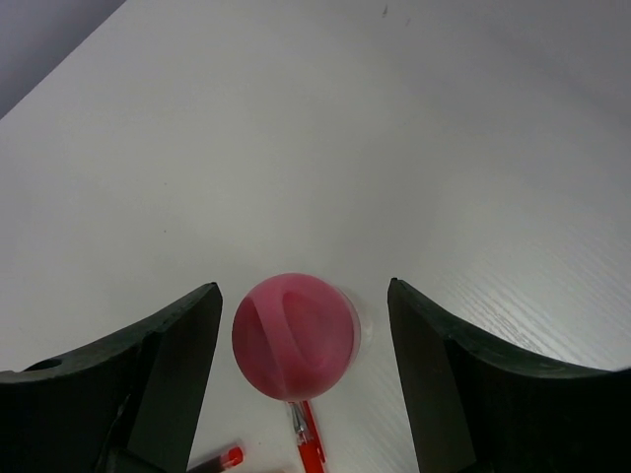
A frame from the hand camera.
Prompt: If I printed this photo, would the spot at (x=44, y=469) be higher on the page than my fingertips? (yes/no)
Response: No.

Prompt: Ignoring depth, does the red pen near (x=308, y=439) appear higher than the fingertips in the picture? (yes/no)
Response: No.

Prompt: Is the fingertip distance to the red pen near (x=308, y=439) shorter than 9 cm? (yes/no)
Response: No.

